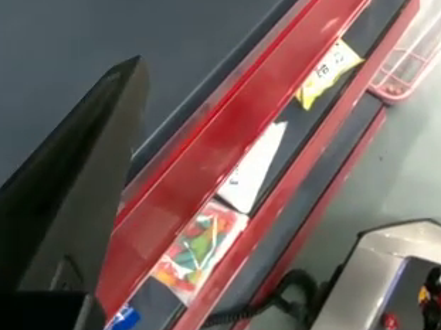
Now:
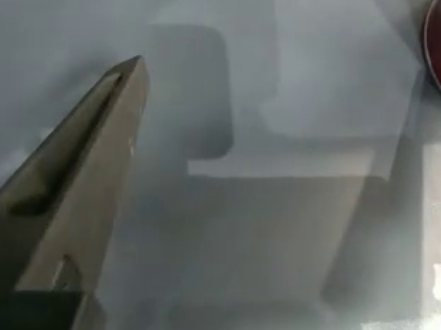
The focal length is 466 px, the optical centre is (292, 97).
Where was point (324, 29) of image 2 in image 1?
out of view
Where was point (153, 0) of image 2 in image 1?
out of view
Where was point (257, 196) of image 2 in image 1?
out of view
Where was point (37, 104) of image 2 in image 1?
out of view
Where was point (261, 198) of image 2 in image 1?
out of view
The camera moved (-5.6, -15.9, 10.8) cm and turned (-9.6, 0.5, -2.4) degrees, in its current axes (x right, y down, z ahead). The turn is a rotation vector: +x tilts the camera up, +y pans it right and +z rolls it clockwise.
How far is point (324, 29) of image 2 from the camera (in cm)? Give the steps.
In image 1: out of view, so can't triangulate
Estimated depth ≈ 16.6 cm
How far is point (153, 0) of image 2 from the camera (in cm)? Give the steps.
In image 1: out of view, so can't triangulate
Estimated depth ≈ 16.3 cm
